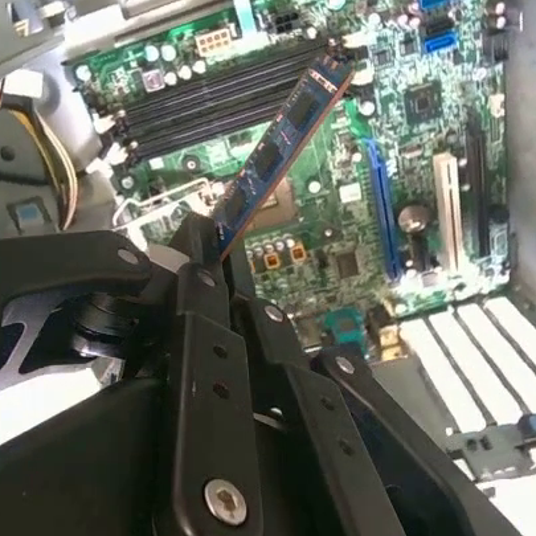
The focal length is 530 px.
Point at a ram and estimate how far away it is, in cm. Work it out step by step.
Location: (278, 148)
Edges: (219, 230), (338, 62)
Span in the image = sqrt((338 - 219)^2 + (230 - 62)^2) = 206 px
True span: about 5.3 cm
Distance = focal length * true span / span in the image = 530 * 5.3 / 206 = 13.6 cm
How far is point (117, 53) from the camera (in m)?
0.303
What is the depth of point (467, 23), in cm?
29.5
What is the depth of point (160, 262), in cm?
12.7
